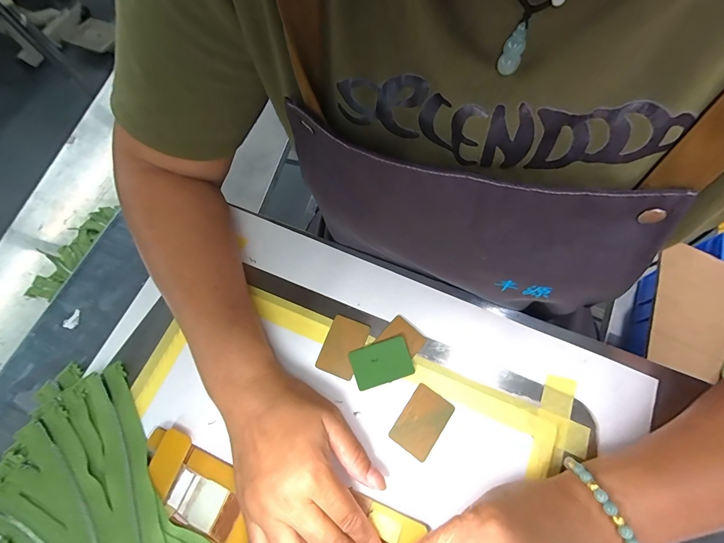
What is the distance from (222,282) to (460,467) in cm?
24.7

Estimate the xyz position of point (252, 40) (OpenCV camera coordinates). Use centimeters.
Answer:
(-6.8, -14.4, 20.6)

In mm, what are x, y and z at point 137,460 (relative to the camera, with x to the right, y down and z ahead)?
(-187, 157, 276)

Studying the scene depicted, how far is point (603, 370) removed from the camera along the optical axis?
0.28 m

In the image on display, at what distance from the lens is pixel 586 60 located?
15.2 centimetres

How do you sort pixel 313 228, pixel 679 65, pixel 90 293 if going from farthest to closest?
pixel 313 228 → pixel 90 293 → pixel 679 65

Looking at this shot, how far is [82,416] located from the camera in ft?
0.96

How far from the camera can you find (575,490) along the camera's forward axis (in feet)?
0.75

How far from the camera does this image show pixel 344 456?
0.811 feet

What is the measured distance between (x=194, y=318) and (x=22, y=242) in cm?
71.9

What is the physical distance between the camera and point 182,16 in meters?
0.20

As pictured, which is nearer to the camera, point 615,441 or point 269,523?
point 269,523

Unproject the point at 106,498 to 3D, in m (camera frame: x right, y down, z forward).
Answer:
(-0.202, 0.180, 0.263)

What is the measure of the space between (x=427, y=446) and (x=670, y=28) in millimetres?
288

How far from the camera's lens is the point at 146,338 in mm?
318

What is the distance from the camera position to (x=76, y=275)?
351 mm

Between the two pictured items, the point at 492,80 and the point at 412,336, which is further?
the point at 412,336

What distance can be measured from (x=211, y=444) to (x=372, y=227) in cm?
22.6

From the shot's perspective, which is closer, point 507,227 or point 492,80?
point 492,80

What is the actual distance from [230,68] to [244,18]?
1.54 inches

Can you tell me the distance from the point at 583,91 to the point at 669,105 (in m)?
0.04

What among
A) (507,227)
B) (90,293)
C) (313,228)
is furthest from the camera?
(313,228)

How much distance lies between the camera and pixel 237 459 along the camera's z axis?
0.820 feet
